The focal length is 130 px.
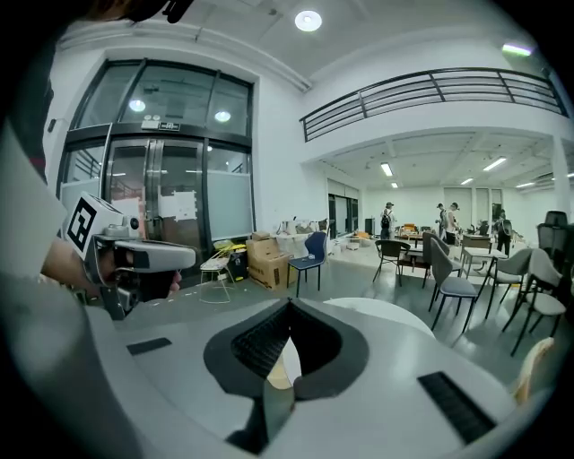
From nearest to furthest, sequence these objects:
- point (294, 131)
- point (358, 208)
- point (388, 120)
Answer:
point (388, 120) → point (294, 131) → point (358, 208)

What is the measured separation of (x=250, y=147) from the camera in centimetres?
252.5

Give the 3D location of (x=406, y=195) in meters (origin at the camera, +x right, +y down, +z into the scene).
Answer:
(4.847, -1.431, 4.552)

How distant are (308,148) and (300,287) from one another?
303.8 centimetres

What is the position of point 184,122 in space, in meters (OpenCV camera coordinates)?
(-1.866, -1.891, 1.620)

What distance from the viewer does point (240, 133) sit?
7.946ft

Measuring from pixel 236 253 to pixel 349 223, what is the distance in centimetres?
499.2

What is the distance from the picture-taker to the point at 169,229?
1695 millimetres

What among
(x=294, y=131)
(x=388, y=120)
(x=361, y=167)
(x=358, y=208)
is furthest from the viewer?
(x=358, y=208)

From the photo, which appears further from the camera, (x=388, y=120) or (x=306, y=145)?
(x=306, y=145)

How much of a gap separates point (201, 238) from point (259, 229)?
43.34 inches

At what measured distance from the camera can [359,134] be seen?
6.897ft

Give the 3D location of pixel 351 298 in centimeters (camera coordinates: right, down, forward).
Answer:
(28.9, 33.1, 57.8)

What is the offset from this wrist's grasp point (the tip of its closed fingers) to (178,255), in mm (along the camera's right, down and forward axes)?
(-119, -24, 19)

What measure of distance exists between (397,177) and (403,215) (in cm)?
168.6

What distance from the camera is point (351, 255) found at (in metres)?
3.862

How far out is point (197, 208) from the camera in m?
1.999

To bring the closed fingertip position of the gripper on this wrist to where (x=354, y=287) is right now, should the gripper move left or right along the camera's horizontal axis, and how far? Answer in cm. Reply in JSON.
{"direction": "right", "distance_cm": 97.1}

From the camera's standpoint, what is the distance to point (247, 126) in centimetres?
247.7

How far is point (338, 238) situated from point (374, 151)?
3.326 m

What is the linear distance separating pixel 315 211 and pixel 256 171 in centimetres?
193.2

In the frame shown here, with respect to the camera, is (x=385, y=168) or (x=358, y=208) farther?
(x=358, y=208)

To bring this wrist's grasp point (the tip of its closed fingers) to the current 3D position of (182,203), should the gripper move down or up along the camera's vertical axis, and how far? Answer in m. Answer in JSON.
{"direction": "up", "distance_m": 0.474}

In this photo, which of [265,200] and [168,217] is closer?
[168,217]

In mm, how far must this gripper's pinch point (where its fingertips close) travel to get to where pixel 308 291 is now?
1959

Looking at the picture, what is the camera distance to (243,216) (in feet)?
8.704

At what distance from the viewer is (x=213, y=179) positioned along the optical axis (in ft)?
7.113
